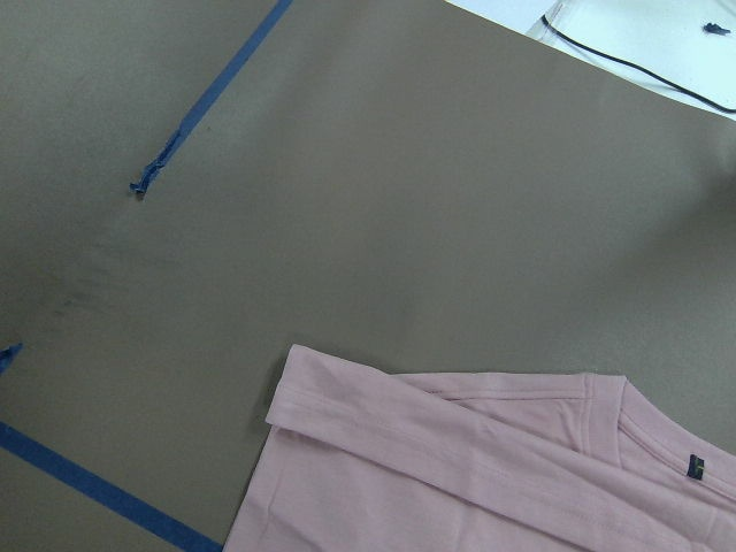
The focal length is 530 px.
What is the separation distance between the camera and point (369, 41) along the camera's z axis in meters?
0.391

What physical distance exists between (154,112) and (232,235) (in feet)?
0.346

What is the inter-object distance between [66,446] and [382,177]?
23.6 centimetres

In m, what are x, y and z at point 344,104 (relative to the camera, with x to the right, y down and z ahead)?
(-0.017, -0.121, 0.369)

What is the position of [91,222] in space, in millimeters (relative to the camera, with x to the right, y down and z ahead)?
(-165, -34, 319)

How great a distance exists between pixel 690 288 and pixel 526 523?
0.184 meters

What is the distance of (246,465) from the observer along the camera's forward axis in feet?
0.907

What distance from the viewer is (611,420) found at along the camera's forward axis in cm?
30.2

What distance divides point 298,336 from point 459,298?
99 mm

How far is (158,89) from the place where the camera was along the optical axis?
0.359 meters

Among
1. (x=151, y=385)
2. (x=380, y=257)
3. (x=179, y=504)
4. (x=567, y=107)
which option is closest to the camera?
(x=179, y=504)

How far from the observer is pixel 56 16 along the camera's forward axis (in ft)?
1.229

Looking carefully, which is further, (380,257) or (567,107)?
(567,107)

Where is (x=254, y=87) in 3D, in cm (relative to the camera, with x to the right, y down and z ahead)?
(-7.8, -13.1, 36.6)

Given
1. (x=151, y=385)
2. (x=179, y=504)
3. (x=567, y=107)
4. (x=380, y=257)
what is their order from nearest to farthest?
(x=179, y=504) → (x=151, y=385) → (x=380, y=257) → (x=567, y=107)

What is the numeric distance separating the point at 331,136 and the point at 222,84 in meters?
0.084

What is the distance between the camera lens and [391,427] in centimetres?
28.9

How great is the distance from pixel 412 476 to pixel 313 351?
85mm

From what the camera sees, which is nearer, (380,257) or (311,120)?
(380,257)

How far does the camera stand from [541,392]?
0.999 ft

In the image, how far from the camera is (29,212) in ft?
1.042

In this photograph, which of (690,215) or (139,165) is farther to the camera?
(690,215)

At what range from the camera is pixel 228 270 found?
1.034 ft
